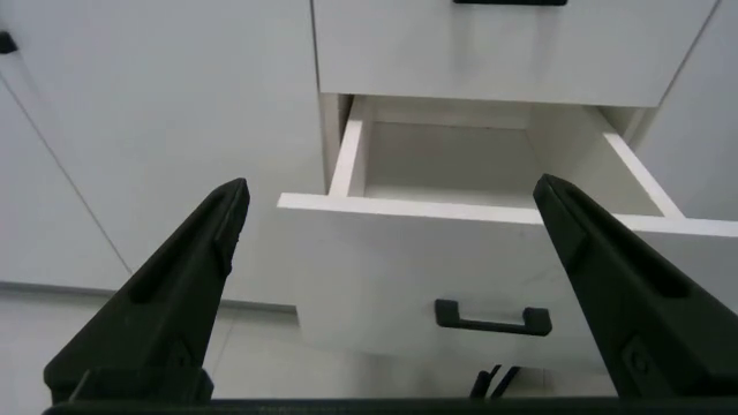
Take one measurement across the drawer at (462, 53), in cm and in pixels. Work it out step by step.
Actual size ≈ 37.2 cm
Edge pixels: (317, 53), (685, 53)
Size in the image = 685 − 317 = 368 px
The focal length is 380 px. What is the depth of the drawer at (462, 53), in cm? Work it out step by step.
Depth = focal length × actual size ÷ size in the image = 380 × 37.2 ÷ 368 = 38.4 cm
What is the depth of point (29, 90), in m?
0.456
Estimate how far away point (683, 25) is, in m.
0.358
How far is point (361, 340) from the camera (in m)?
0.409
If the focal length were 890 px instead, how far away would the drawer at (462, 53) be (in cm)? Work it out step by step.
Depth = focal length × actual size ÷ size in the image = 890 × 37.2 ÷ 368 = 90.0 cm
